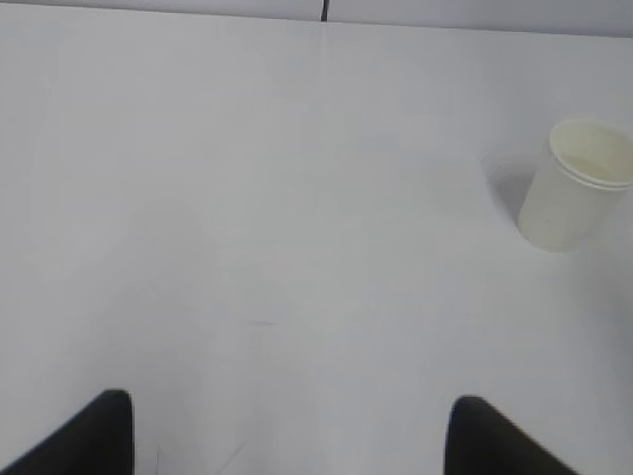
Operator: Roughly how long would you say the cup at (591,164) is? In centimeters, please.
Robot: 9.5
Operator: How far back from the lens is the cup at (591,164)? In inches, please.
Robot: 16.8
